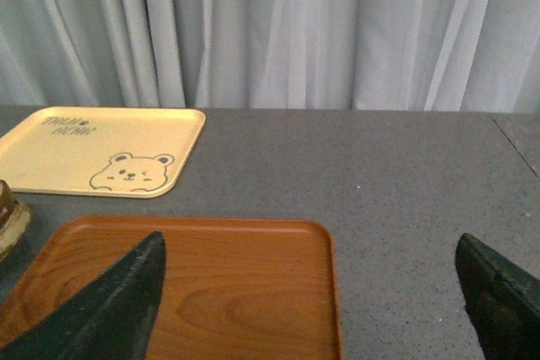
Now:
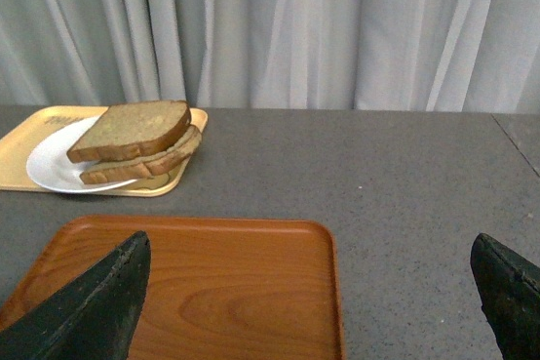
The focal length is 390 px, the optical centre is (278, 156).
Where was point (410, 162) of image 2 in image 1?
[408, 162]
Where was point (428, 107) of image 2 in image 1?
[426, 107]
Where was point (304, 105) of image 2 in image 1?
[302, 105]
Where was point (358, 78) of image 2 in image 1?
[356, 78]
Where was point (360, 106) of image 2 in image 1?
[358, 106]
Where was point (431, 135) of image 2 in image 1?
[429, 134]
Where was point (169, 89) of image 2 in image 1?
[167, 89]
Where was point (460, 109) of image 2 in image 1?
[458, 109]
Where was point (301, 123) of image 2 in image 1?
[300, 123]
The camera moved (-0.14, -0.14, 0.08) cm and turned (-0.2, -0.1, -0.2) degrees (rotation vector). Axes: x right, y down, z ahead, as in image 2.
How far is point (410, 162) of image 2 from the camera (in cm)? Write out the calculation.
Match in image 1: (408, 162)
Lens distortion: small
Without the rotation = (408, 162) rotated by (0.2, 0.1, 0.2) degrees = (409, 161)
Disparity in x = 409 − 410 = -1 px, too small to triangulate
Depth ≈ 56.2 cm
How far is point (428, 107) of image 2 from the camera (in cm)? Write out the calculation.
Match in image 1: (426, 107)
Lens distortion: small
Without the rotation = (426, 107) rotated by (0.2, 0.1, 0.2) degrees = (427, 106)
Disparity in x = 427 − 428 = -1 px, too small to triangulate
Depth ≈ 67.4 cm
